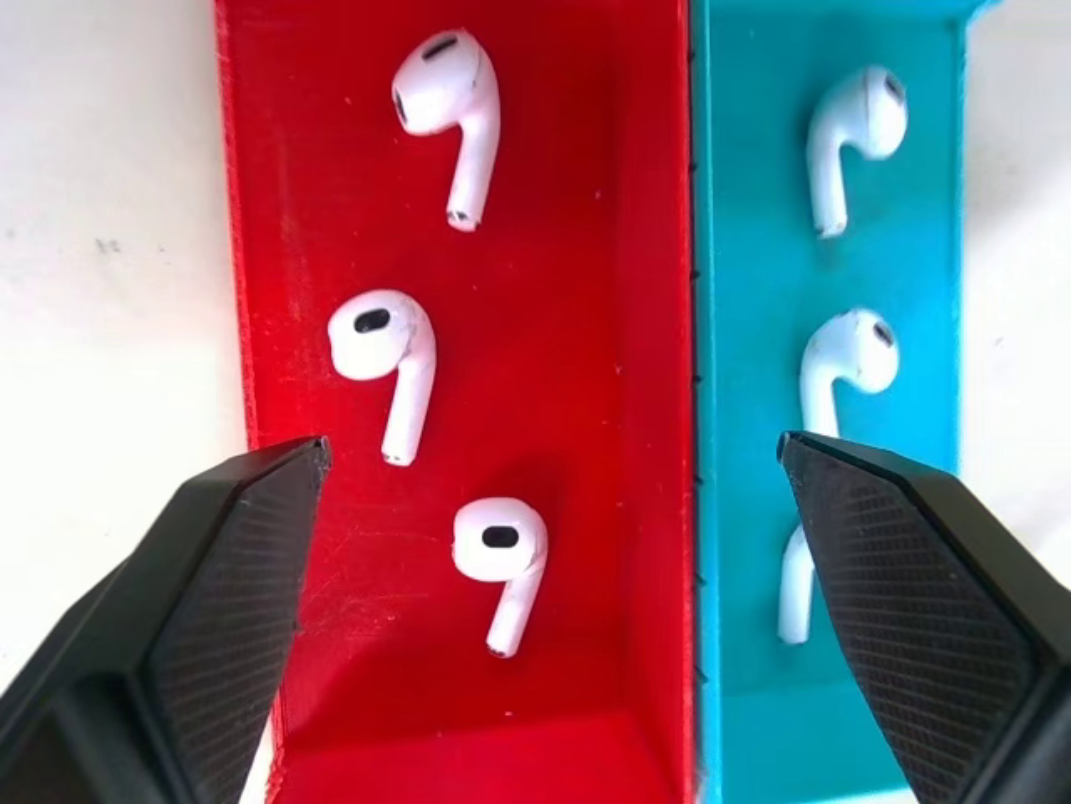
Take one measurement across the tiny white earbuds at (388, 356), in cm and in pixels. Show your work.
Actual span ≈ 3.2 cm
Endpoints: (355, 296), (424, 421)
Span in pixels = √((424 - 355)² + (421 - 296)²) = 143 px
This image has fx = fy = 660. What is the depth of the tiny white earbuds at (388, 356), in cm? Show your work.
Distance = focal length × actual span / span in pixels = 660 × 3.2 / 143 = 14.8 cm
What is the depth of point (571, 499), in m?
0.17
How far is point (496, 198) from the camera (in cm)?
15.8
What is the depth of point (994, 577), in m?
0.06
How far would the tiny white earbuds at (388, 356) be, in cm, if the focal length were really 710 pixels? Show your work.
Distance = focal length × actual span / span in pixels = 710 × 3.2 / 143 = 15.9 cm
